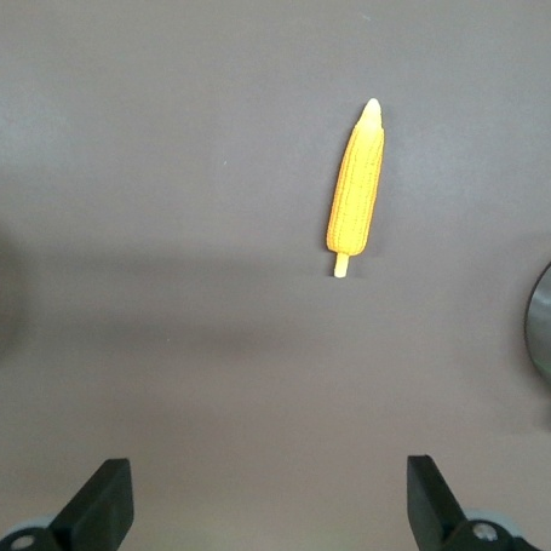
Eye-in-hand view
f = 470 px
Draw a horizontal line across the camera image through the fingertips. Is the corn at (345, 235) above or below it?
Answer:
The corn at (345, 235) appears above the fingertips in the camera image.
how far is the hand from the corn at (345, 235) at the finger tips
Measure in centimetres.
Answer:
The fingertips are 40.6 cm from the corn at (345, 235).
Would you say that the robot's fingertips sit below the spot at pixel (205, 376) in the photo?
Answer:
Yes.
